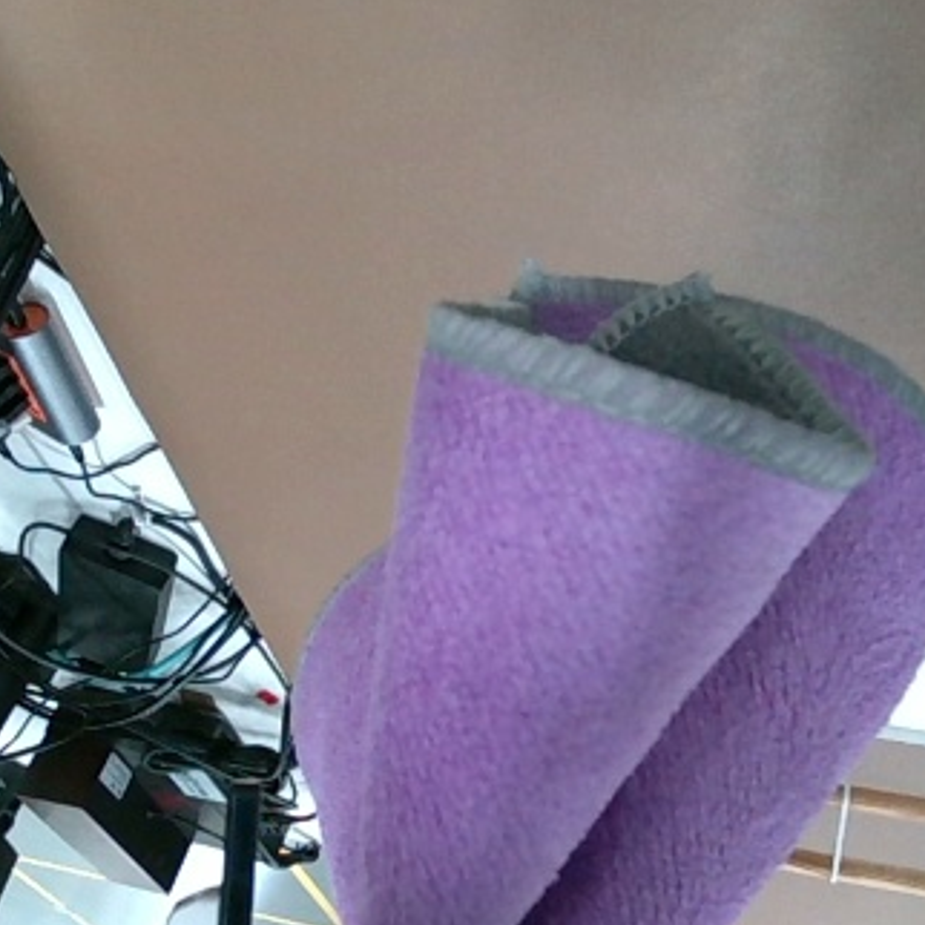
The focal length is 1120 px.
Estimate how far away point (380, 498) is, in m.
0.685
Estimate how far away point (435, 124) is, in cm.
46.3
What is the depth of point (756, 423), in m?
0.112
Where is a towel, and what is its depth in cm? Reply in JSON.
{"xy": [541, 682], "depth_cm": 12.3}
